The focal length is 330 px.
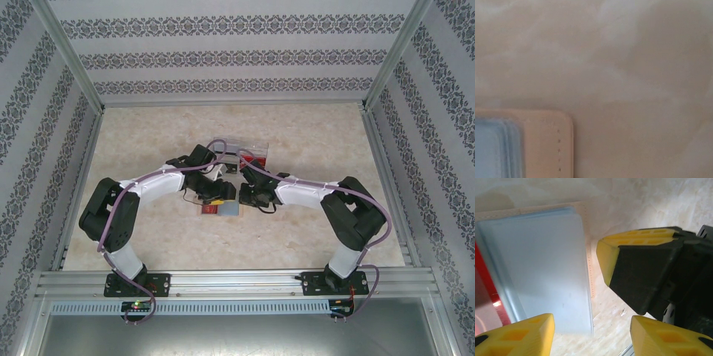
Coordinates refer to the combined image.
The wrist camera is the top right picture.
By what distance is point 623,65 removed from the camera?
0.308ft

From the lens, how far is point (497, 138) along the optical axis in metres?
0.101

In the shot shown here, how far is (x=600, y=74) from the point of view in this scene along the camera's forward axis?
96mm

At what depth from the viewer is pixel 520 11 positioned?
10.3 centimetres

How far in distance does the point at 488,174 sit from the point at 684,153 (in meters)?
0.060

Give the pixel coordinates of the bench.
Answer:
[677,53]

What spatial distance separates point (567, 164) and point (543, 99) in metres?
0.021

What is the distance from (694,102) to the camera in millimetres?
88

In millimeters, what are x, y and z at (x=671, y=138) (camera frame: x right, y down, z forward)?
(21, 13, 91)

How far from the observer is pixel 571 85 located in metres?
0.099

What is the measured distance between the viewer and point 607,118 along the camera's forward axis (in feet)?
0.314

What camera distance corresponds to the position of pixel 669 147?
0.091m

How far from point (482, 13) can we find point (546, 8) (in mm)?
23

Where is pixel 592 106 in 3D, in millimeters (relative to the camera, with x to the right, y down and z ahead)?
(-1, 5, 97)
